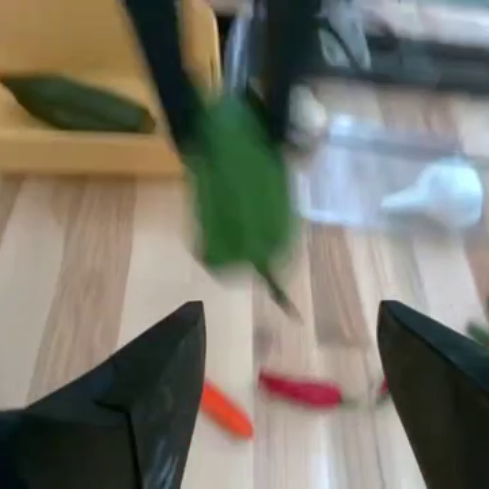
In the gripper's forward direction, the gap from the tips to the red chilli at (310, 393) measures 0.125 metres.
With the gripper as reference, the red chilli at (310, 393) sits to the right.
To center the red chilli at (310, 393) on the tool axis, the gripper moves 0.026 metres right and 0.123 metres down.
